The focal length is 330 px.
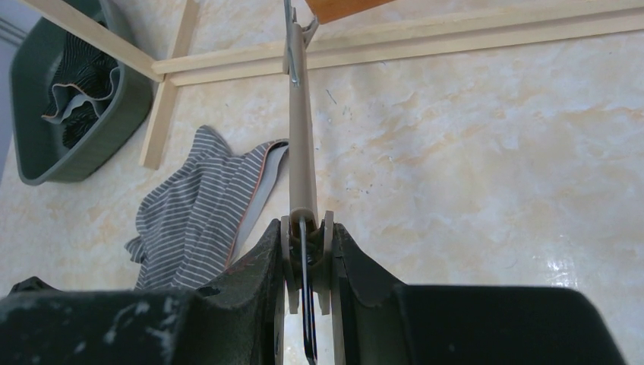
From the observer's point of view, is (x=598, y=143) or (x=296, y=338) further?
(x=296, y=338)

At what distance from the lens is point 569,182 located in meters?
0.26

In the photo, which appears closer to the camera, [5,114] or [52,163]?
[52,163]

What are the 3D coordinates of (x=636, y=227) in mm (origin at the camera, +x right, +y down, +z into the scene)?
(226, 31, 234)

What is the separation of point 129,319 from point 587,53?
0.36 m

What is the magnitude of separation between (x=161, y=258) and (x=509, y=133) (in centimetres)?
38.9

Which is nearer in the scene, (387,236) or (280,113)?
(387,236)

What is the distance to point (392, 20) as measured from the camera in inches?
14.18

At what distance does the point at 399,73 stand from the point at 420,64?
0.072ft

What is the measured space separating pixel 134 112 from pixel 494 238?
49.1cm

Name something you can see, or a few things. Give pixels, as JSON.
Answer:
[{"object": "hanger bar", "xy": [301, 137]}]

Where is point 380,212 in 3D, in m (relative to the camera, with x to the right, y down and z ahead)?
(0.056, 0.027, 0.316)

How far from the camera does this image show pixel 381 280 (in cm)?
8.3

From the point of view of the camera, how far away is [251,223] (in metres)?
0.38

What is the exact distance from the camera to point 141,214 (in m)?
0.41

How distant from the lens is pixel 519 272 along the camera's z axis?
10.13 inches

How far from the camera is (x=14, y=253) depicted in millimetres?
577

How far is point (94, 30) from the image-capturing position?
1.254 ft
